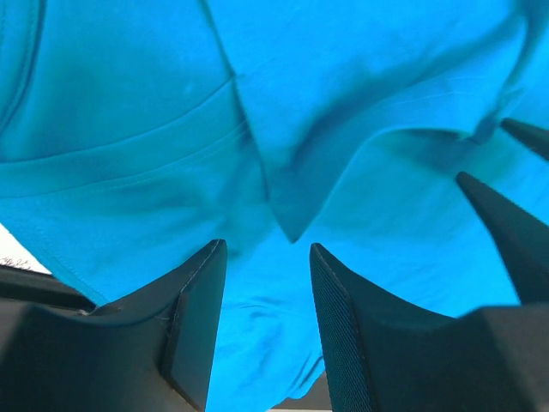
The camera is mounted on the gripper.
How far in front of the end effector tip, along its axis, is the teal t-shirt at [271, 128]? No need to be exact. Tell me briefly.
Around 3 cm to go.

